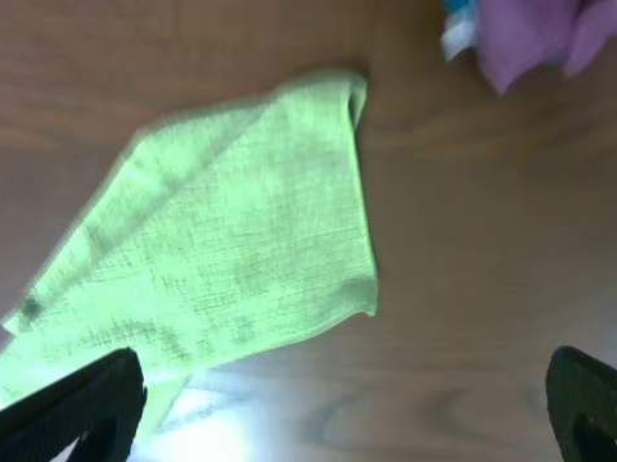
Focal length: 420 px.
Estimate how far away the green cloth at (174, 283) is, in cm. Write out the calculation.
Actual span ~ 15.9 cm
Endpoints: (113, 169), (218, 364)
Apparent span = sqrt((218 - 113)**2 + (364 - 169)**2) = 221 px
Distance = focal length * actual span / apparent span = 420 * 15.9 / 221 = 30.2 cm
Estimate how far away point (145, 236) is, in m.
0.296
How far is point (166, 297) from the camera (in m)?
0.300
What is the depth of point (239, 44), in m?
0.294
